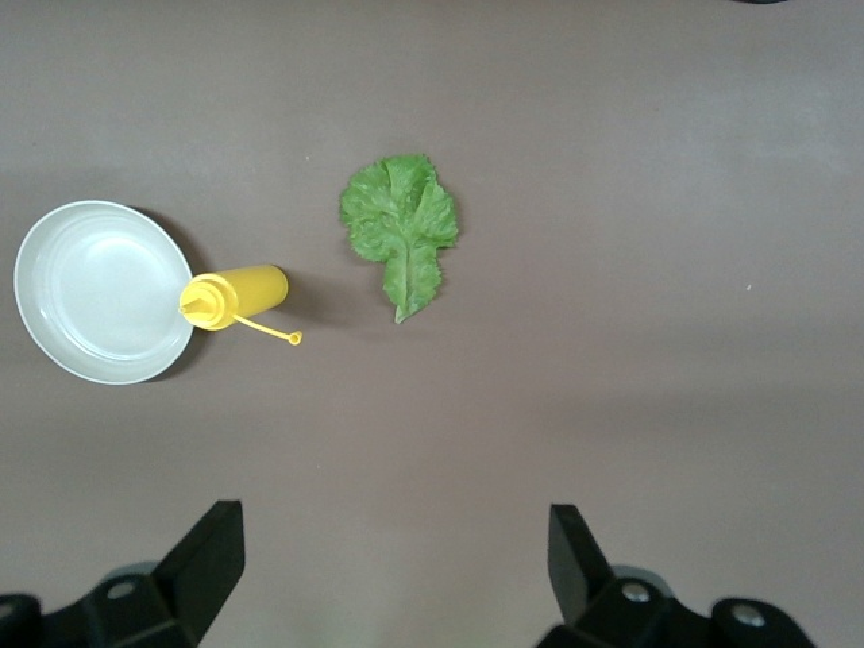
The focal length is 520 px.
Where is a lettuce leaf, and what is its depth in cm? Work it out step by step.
Position in the image: (401, 227)
Edge pixels: (368, 166), (439, 286)
Apparent span = sqrt((439 - 368)^2 + (286 - 166)^2) = 139 px
Physical span ≈ 14.3 cm
Distance from the camera = focal length * physical span / apparent span = 520 * 14.3 / 139 = 53.5 cm
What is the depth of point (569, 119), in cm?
52.4
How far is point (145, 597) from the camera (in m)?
0.105
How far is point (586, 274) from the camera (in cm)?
55.4
